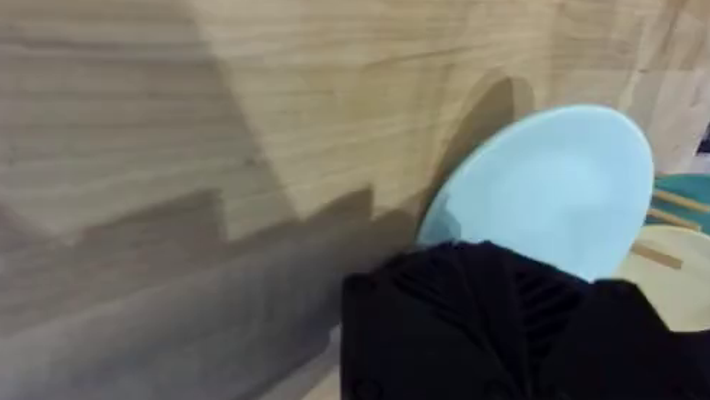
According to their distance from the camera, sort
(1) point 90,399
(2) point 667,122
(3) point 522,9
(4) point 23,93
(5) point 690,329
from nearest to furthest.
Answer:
1. (4) point 23,93
2. (1) point 90,399
3. (3) point 522,9
4. (5) point 690,329
5. (2) point 667,122

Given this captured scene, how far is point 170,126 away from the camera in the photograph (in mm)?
96

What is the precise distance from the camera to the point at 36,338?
9.0cm

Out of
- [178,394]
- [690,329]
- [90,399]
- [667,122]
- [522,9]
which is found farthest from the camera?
[667,122]

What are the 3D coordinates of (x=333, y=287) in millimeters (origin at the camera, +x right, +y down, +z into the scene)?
(-7, 27, 164)

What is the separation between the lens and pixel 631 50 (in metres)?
0.345

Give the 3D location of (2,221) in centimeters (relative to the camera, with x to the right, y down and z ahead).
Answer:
(-5.4, 0.3, 7.8)

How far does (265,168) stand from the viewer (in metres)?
0.121

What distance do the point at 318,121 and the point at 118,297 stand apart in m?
0.061

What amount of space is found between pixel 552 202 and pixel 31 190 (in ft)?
0.591

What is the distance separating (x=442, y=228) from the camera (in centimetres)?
19.3

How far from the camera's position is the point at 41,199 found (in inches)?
3.23

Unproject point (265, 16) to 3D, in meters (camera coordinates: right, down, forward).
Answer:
(-0.018, -0.036, 0.105)

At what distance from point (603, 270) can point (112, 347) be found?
194 mm

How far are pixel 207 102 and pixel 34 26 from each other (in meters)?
0.033

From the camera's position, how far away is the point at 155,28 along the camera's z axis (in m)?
0.088

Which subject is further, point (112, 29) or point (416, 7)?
point (416, 7)

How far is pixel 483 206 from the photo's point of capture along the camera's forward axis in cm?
19.8

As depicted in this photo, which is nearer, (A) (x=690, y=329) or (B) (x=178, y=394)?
(B) (x=178, y=394)

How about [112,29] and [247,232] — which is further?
[247,232]

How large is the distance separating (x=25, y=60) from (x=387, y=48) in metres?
0.090

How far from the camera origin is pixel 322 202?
5.63 inches

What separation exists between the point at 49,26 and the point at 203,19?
0.027m
